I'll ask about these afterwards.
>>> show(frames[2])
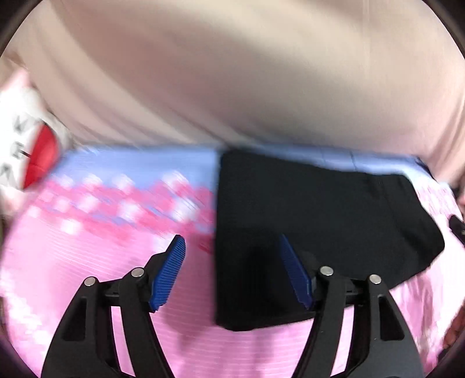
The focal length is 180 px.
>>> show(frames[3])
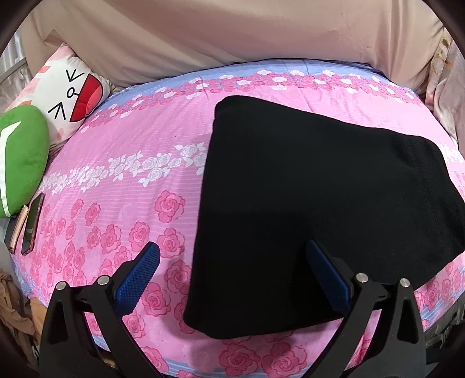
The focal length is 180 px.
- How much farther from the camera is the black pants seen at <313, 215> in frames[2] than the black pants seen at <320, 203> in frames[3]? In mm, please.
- 65 mm
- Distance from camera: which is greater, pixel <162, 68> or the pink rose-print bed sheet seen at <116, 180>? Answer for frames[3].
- Pixel <162, 68>
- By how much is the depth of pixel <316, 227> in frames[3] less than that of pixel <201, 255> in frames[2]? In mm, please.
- 93 mm
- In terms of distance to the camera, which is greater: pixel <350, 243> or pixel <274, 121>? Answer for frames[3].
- Pixel <274, 121>
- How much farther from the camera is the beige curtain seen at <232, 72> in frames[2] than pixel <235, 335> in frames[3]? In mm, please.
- 78 mm
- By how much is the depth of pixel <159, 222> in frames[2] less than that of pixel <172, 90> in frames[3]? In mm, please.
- 166 mm
